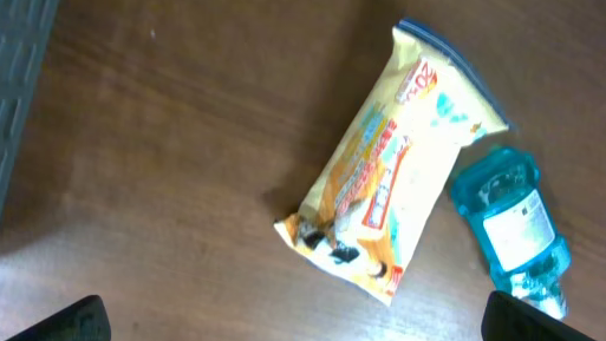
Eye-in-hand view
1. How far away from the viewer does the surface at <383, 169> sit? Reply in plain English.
The depth at the surface at <383, 169> is 12 inches.
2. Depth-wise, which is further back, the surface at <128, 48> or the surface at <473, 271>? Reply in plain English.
Of the pair the surface at <128, 48> and the surface at <473, 271>, the one farther out is the surface at <473, 271>.
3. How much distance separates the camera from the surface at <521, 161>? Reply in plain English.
The surface at <521, 161> lies at roughly 14 inches from the camera.
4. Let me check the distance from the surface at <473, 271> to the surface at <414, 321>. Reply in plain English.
The direct distance between the surface at <473, 271> and the surface at <414, 321> works out to 3 inches.
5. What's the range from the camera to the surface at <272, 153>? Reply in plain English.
The surface at <272, 153> sits 13 inches from the camera.
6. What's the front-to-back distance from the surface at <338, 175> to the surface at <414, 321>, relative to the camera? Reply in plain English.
The surface at <414, 321> is more remote from the camera than the surface at <338, 175> by 3 inches.
